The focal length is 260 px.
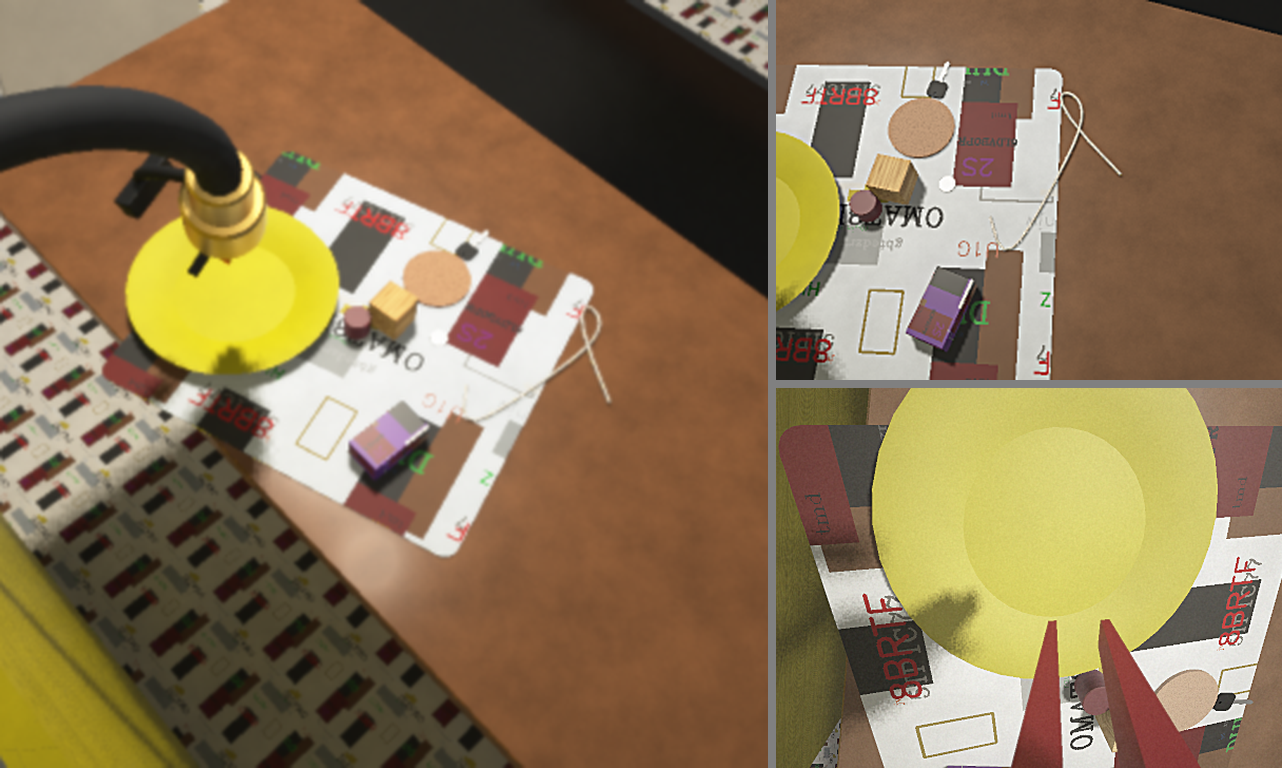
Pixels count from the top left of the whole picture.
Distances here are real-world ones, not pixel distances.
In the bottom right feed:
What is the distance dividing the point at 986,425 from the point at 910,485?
0.208 feet

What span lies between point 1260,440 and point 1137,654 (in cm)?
22.0

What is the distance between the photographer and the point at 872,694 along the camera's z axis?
238 millimetres

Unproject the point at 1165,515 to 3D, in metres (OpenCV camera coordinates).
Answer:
(0.114, -0.052, 0.214)

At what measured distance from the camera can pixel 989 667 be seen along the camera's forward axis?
0.23 m

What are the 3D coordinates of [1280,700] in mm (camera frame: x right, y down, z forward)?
(336, 163, 333)

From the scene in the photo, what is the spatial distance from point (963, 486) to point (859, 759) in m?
0.27

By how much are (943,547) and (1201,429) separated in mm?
207

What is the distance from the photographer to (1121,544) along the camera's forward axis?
0.22 metres

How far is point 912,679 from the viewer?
0.24 meters

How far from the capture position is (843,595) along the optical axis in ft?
0.68

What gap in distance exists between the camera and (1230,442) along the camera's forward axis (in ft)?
0.69

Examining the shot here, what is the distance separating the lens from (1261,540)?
0.25 metres

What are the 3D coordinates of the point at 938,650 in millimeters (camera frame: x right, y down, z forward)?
(-77, 63, 233)

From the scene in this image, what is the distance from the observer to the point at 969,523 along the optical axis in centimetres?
19.9

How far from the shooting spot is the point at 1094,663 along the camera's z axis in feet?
0.79

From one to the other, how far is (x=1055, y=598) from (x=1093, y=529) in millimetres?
66
